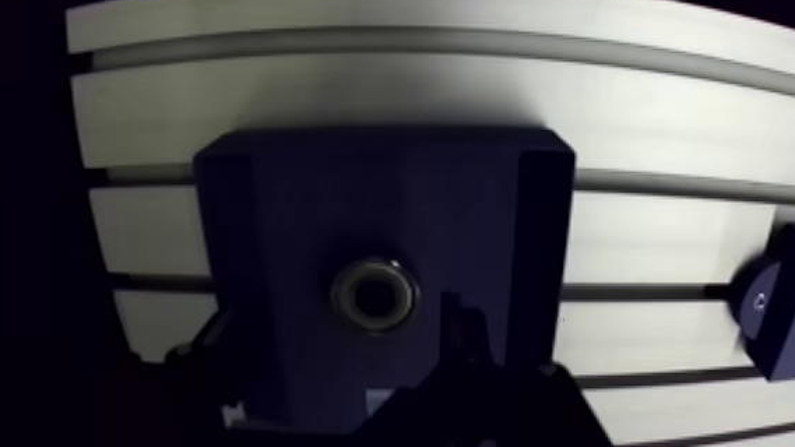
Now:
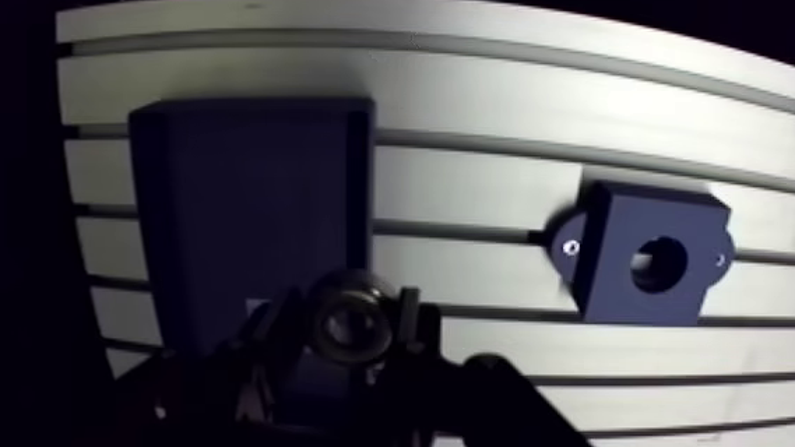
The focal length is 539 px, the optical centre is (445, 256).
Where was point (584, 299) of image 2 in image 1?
[773, 360]
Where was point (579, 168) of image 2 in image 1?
[772, 210]
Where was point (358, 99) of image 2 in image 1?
[530, 129]
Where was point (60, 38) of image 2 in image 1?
[74, 46]
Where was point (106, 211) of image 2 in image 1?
[161, 281]
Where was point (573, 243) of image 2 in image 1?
[761, 297]
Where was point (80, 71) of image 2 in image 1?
[106, 92]
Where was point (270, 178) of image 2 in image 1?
[403, 236]
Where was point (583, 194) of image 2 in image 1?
[773, 240]
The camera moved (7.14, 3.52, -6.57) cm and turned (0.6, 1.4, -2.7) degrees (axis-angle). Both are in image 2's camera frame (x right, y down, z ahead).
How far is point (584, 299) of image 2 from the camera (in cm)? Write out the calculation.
In image 1: (773, 360)
Lens distortion: too large to triangulate
Estimated depth: about 28.8 cm
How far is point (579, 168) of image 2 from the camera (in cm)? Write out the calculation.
In image 1: (772, 210)
Lens distortion: too large to triangulate
Estimated depth: about 27.8 cm
